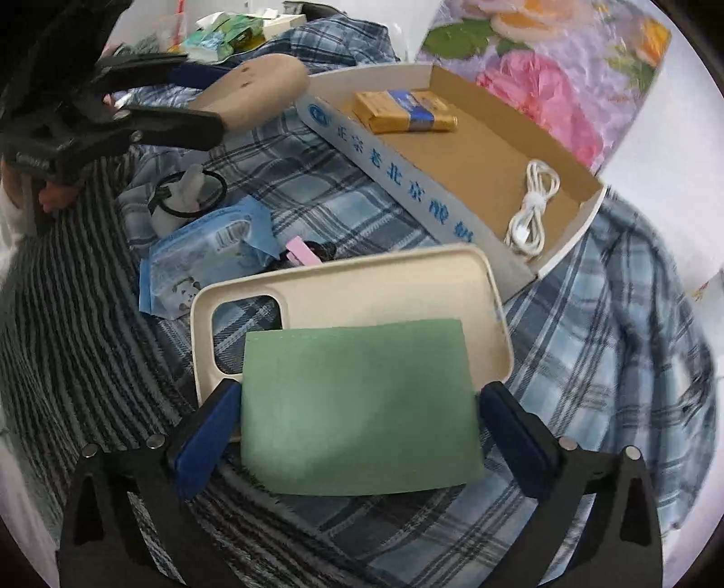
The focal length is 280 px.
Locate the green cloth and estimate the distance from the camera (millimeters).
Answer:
(358, 412), 97 millimeters

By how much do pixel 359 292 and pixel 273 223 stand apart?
0.239ft

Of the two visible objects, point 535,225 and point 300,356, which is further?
point 535,225

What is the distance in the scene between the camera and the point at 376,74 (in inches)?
8.53

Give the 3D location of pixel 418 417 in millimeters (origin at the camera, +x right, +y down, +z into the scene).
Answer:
(21, 42, 95)

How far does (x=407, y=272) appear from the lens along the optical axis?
0.420 ft

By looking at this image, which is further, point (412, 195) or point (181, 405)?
point (412, 195)

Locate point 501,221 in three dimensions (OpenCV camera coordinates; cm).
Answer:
(10.2, -5.9, 17.8)

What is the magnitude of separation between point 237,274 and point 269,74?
0.103 m

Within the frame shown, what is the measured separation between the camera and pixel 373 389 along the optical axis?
0.329 ft

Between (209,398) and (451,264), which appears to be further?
(451,264)

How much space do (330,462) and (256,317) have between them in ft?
0.257

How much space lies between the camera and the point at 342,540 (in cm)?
8.4

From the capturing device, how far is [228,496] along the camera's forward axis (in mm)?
78

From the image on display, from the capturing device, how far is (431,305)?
12.4cm

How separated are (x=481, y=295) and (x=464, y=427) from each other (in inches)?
2.54

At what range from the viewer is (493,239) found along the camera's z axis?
124 millimetres

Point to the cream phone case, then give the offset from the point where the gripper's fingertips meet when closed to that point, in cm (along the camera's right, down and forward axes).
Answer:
(353,290), offset (-0.4, -4.2, -0.5)

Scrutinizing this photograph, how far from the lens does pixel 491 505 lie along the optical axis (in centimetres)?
9.3
